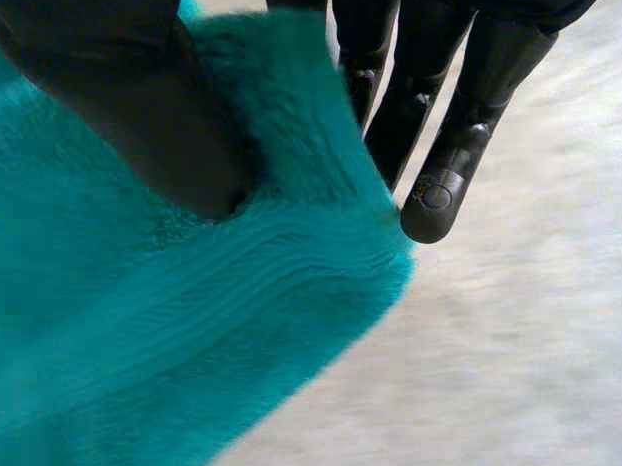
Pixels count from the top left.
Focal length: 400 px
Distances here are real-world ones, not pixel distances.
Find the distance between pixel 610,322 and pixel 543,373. 9.1 centimetres
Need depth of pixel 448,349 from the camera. 44.1 centimetres
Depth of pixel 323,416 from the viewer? 45.0 centimetres
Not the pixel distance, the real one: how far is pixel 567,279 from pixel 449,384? 17.4 centimetres
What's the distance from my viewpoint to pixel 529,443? 43.7 centimetres
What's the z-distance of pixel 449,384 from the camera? 44.2 centimetres
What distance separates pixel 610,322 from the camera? 43.2 centimetres
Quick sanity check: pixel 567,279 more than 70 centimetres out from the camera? no
